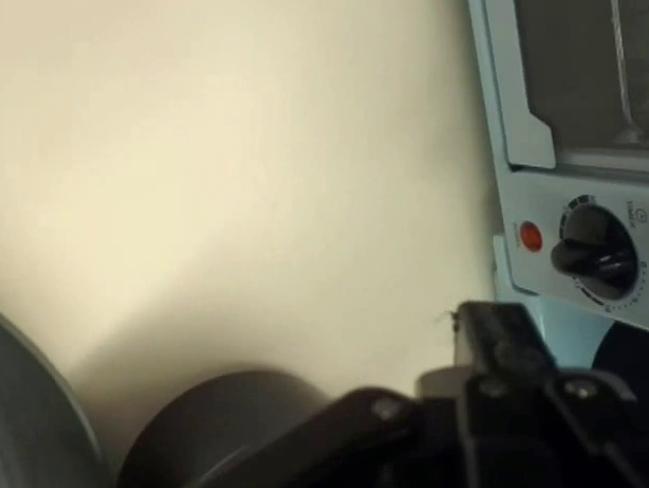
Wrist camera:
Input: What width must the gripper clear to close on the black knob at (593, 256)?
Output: approx. 2.8 cm
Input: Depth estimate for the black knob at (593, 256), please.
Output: approx. 30.0 cm
